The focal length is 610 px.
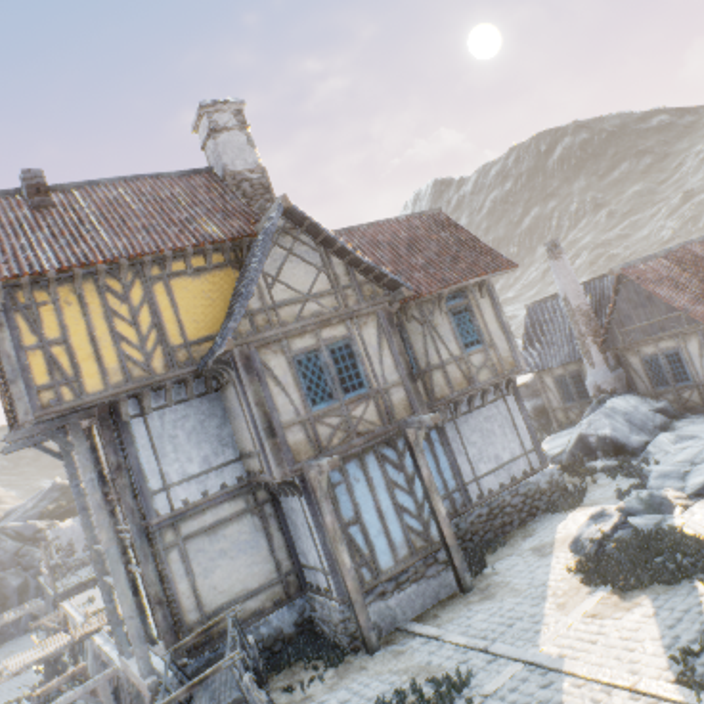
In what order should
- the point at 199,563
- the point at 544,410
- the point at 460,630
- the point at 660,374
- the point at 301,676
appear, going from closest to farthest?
the point at 460,630
the point at 301,676
the point at 199,563
the point at 660,374
the point at 544,410

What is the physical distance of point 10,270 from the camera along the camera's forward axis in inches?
520

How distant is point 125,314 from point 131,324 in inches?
10.5

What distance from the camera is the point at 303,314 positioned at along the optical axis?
14.6 meters

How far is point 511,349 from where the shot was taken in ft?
60.1

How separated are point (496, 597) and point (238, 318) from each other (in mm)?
8206

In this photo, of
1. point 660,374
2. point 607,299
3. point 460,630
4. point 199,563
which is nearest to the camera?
point 460,630

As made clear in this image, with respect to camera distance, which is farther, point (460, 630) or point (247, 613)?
point (247, 613)

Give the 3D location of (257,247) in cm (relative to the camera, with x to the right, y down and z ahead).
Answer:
(-229, -259, 1473)

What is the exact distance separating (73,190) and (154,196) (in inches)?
80.4

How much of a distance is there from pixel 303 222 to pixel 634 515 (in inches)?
402

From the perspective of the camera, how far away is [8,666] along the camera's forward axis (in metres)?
23.4

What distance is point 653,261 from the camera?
23727mm

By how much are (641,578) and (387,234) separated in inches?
468

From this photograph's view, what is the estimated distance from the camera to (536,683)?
10.0 meters

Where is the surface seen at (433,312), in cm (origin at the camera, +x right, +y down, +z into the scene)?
(234, -120, 1743)

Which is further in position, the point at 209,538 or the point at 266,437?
the point at 209,538

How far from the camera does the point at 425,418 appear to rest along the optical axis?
13789mm

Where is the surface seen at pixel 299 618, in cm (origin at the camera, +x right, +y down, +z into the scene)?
(-123, 624, 1534)

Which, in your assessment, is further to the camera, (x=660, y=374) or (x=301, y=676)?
(x=660, y=374)

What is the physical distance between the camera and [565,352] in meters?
27.1

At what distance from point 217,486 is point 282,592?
2.99m

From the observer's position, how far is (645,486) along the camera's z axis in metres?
15.9
